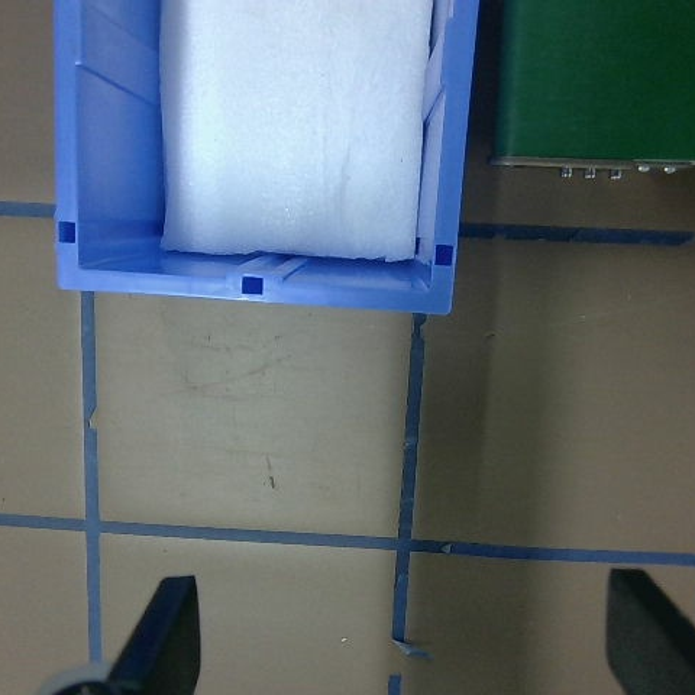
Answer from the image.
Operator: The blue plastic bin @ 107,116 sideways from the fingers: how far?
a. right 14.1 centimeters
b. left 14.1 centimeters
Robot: b
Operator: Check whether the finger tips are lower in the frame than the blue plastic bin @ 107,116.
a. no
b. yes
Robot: b
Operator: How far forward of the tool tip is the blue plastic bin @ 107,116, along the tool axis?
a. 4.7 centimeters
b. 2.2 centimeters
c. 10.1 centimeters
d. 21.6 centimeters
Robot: d
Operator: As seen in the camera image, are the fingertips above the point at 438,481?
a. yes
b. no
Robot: b
